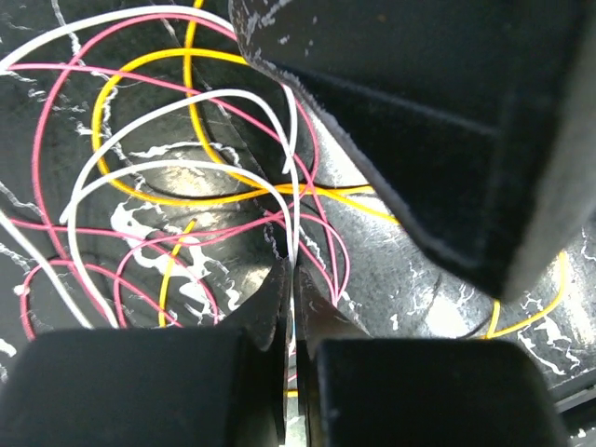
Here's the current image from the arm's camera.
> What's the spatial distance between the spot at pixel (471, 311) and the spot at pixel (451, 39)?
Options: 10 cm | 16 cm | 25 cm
16 cm
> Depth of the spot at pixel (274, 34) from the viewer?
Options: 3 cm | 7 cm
7 cm
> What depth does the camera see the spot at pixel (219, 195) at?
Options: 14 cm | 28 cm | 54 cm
14 cm
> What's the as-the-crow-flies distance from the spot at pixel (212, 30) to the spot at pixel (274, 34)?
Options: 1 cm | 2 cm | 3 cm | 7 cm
7 cm
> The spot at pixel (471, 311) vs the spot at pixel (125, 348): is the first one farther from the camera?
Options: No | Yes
Yes
